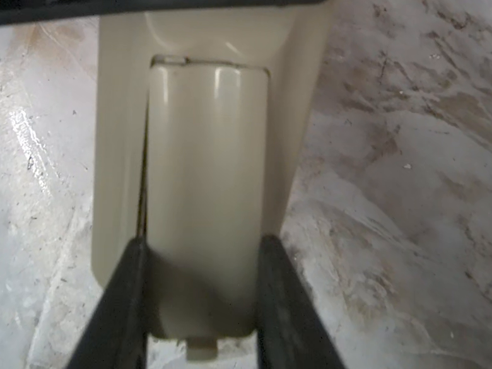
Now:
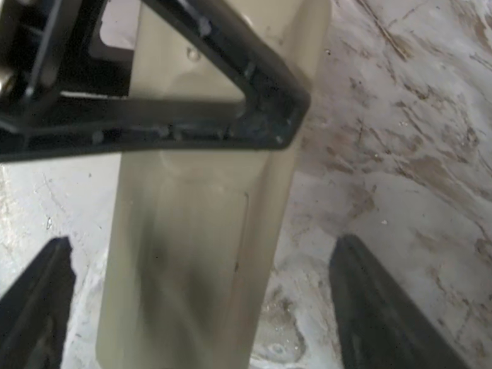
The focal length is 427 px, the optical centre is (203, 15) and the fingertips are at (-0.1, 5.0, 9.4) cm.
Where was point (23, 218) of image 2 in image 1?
[1, 158]
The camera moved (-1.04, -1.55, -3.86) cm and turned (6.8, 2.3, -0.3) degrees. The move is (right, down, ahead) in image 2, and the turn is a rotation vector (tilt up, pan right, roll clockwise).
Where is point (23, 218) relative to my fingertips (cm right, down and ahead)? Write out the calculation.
Match in image 1: (1, 158)
Lens distortion: small
With the camera's turn undone = (1, 158) rotated by (-6.8, -2.3, 0.3) degrees = (-32, 220)
Shift in x = -32 - 23 = -55 px
Pixels from centre = -32 - 203 = -235 px
Depth = (focal length × move right - pixels from centre × move ahead) / shift = (427 × (-1.04) - (-235) × (-3.86)) / (-55) = (-444.08 - 907.1) / (-55) = -1351.18 / (-55) = 24.6 cm
Right of the camera ≈ -10.4 cm
Down from the camera ≈ 10.9 cm
Offset = (right, down, depth) - fingertips = (-10.4, 10.9, 24.6) - (-0.1, 5.0, 9.4) = (-10.3, 5.9, 15.2) cm
Between the fingers? no
